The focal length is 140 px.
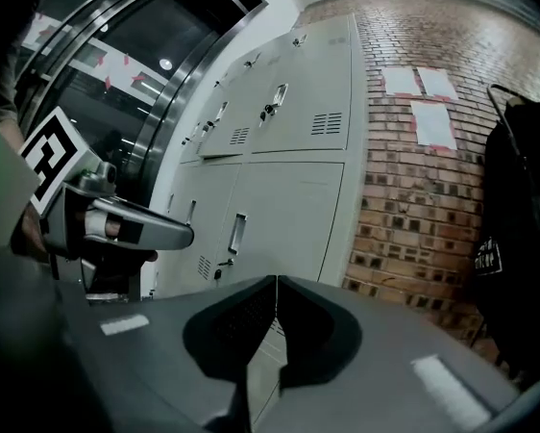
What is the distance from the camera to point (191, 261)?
492 mm

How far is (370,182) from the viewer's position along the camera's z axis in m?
0.55

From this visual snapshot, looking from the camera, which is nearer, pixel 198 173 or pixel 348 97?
pixel 348 97

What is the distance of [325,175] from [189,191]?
560mm

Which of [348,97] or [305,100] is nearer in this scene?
[348,97]

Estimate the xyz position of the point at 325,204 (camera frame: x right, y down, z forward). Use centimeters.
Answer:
(10.3, -2.2, 25.9)

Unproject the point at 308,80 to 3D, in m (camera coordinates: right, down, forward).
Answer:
(0.109, -0.406, 0.322)

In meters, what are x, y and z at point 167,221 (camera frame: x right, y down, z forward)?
(-0.106, 0.007, 0.136)

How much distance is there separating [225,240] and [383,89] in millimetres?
1105

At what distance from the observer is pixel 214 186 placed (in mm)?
478

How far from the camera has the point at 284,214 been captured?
1.004 feet

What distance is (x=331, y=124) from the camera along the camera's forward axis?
0.27m

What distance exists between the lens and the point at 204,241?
461mm

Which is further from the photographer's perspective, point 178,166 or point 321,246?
point 178,166

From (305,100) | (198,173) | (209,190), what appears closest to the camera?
(305,100)

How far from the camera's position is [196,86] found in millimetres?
675

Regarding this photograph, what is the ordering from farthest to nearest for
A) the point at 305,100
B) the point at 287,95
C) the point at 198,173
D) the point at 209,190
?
the point at 198,173 → the point at 209,190 → the point at 287,95 → the point at 305,100

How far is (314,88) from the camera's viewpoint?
1.007ft

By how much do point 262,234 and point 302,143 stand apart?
0.23 meters

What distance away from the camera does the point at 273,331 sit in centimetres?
28.0

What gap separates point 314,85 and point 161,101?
40.91 inches

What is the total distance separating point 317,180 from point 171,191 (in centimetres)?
79.9

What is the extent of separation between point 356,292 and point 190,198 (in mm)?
801
